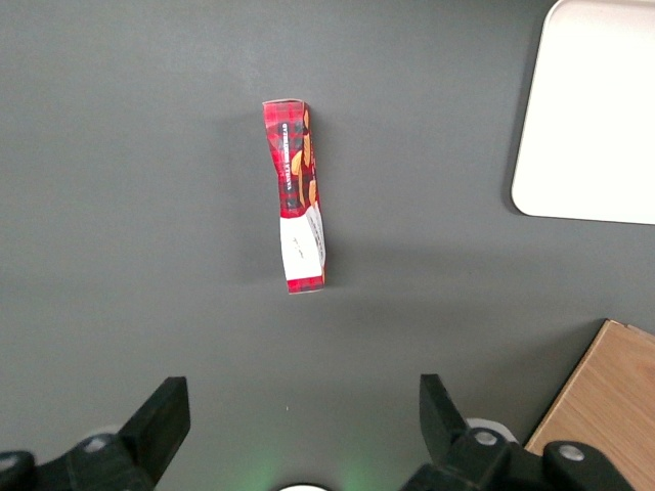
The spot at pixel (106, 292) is 0 cm above the work surface.
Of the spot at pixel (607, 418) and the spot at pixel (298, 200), the spot at pixel (607, 418) is higher.
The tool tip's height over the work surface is 38 cm.
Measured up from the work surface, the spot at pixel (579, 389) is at 4 cm.
